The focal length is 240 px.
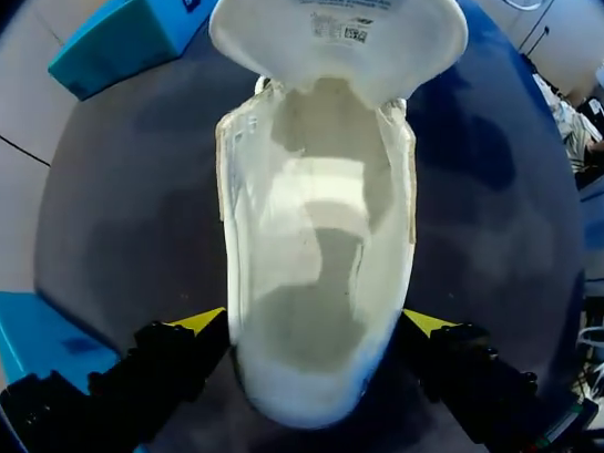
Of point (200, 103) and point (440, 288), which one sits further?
point (200, 103)

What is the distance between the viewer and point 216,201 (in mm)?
201

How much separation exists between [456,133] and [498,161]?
62 mm

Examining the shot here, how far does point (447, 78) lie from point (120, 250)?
44.1 centimetres

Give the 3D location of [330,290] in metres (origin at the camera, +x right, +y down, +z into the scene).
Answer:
(0.021, 0.048, 0.169)

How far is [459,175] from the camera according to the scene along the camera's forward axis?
0.19 m

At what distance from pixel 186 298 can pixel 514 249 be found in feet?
1.07

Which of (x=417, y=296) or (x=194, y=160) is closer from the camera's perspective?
(x=417, y=296)

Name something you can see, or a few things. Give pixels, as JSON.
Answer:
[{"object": "white padded tongue", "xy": [338, 7]}]

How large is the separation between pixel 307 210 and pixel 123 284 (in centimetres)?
21.3

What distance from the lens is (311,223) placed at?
6.98 inches

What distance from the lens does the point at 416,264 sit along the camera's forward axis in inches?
6.95

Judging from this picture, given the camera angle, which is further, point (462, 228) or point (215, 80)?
point (215, 80)

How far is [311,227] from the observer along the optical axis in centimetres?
17.7

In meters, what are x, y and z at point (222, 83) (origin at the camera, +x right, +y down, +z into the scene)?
(-0.097, -0.169, 0.230)

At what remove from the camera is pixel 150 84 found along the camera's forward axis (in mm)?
248

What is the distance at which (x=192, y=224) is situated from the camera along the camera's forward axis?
199 millimetres

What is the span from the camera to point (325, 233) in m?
0.18
